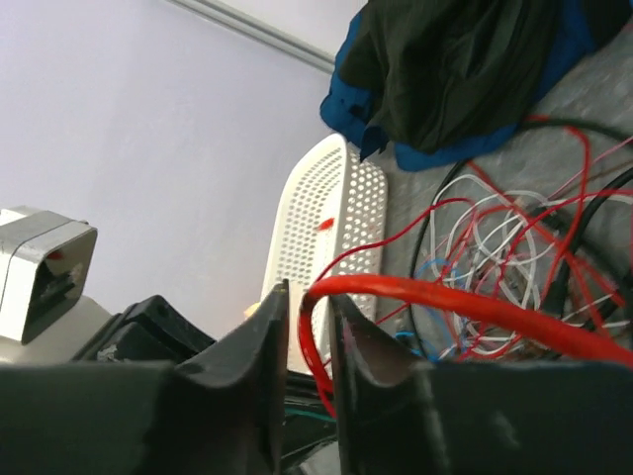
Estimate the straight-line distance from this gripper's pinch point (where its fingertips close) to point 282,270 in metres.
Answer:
0.52

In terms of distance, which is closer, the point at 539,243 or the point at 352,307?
the point at 352,307

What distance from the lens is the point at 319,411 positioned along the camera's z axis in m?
0.18

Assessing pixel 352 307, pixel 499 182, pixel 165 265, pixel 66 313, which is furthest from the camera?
pixel 165 265

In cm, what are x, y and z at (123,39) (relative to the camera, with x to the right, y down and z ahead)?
(-35.5, -36.9, 70.8)

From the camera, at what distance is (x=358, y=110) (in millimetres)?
548

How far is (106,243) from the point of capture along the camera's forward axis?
704mm

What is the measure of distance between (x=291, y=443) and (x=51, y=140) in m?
0.71

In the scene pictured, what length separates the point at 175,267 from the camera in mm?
751

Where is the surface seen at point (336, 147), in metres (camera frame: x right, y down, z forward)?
(0.031, -0.129, 0.551)

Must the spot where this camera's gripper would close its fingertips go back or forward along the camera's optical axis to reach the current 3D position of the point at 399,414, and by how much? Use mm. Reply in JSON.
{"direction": "back", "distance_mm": 106}

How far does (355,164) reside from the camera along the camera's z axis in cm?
49.2

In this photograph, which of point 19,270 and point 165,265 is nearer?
point 19,270

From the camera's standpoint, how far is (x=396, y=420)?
4.5 cm

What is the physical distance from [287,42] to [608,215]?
0.72 metres

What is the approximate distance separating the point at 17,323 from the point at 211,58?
740 millimetres

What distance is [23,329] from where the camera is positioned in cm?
15.1

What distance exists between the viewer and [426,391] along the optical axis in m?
0.03

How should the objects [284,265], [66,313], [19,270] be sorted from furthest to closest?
[284,265] > [66,313] > [19,270]

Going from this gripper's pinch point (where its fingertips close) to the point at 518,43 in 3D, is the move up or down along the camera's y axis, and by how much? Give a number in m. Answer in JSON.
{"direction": "up", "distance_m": 0.160}

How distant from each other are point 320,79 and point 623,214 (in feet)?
2.36

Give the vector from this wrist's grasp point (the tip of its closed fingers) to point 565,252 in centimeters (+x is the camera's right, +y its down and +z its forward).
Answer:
(17.2, -1.1, 11.1)

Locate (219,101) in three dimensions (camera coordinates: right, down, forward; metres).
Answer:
(-0.193, -0.276, 0.777)

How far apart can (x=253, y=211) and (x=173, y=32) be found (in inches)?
14.88

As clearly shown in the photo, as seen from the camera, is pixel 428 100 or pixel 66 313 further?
pixel 428 100

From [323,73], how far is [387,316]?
617 millimetres

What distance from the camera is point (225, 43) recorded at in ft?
2.56
